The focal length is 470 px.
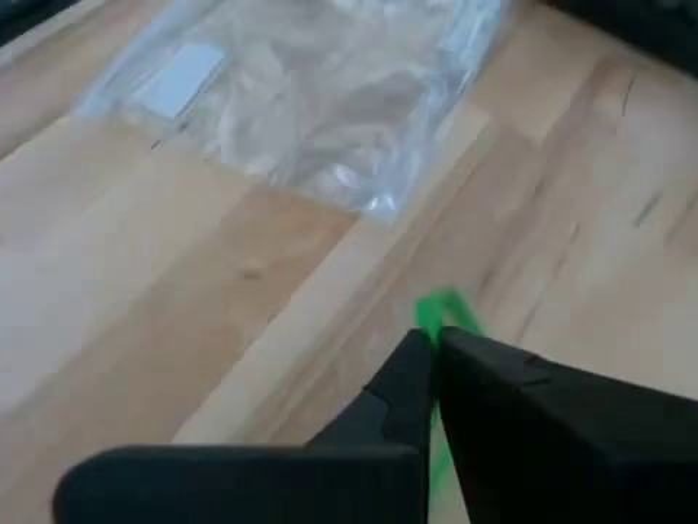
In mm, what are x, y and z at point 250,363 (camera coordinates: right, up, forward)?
(-33, -35, 165)

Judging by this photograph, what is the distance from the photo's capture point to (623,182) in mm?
205

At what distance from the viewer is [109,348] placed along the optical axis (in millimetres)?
166

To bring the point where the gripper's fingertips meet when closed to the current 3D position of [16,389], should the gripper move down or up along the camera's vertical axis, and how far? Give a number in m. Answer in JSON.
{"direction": "down", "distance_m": 0.022}

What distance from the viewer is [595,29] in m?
0.253

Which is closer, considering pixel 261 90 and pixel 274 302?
pixel 274 302

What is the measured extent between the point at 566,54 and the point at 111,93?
0.226m

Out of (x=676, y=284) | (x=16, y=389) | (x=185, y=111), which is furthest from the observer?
(x=185, y=111)

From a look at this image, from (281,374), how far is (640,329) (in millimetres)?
137

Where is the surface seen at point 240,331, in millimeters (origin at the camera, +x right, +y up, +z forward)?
(-38, -24, 170)

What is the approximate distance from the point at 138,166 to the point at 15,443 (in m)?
0.108

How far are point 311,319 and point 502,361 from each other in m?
0.103

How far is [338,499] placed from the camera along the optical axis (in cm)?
3.6

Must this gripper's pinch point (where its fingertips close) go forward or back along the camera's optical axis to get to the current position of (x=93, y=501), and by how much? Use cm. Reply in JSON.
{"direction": "back", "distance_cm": 7.0}

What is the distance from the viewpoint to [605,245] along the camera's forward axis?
0.190 m

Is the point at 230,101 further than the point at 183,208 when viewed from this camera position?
Yes

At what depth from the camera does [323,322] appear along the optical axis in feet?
0.563

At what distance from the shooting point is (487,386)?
73 mm

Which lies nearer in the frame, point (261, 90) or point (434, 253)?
point (434, 253)

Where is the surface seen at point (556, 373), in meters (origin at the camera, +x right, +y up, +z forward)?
(0.032, -0.017, 0.069)

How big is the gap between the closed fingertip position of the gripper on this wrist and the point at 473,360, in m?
0.028

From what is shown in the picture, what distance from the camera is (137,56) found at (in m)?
0.228

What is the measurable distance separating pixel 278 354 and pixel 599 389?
122 millimetres

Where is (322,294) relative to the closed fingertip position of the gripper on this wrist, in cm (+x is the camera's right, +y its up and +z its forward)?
(-2.9, 0.7, 6.9)

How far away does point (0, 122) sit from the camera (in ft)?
0.682

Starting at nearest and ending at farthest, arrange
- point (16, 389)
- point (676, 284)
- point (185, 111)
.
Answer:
point (16, 389) < point (676, 284) < point (185, 111)

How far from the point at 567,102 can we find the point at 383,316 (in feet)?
0.488
